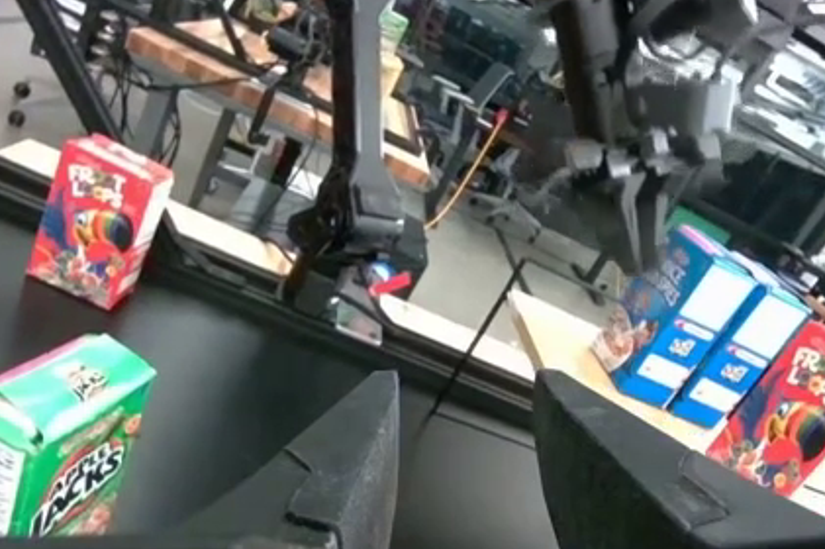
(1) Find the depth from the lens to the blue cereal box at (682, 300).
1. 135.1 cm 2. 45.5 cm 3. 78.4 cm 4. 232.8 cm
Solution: 2
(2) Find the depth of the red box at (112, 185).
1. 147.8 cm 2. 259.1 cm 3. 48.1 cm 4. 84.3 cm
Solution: 3
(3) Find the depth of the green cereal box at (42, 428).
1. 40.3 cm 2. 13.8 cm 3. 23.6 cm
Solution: 3
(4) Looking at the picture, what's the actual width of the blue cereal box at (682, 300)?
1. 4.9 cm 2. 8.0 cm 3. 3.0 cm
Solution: 2
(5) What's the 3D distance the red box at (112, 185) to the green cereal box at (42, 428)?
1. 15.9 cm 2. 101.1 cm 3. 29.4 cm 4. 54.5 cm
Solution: 3
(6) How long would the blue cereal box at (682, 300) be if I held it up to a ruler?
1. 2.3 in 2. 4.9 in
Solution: 2
